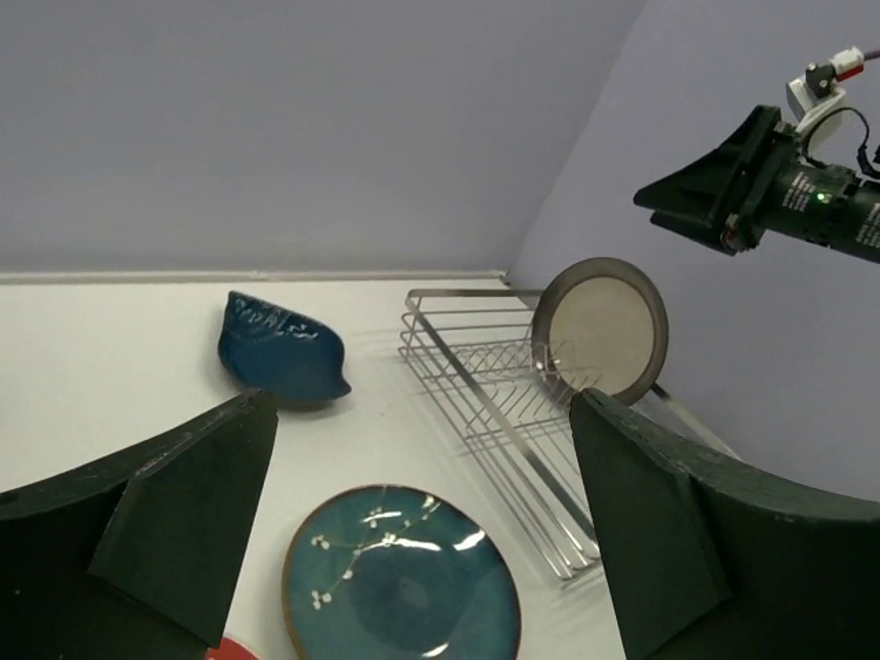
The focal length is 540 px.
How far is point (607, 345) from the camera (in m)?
0.76
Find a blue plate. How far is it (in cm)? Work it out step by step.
Position in the image: (392, 576)
Endpoints: (283, 572), (509, 572)
Size in pixels = 509 - 283 = 226 px
Real size ≈ 20.8 cm
Distance = focal length * real size / size in pixels = 540 * 20.8 / 226 = 49.7 cm
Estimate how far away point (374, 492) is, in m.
0.53
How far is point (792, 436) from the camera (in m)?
0.77
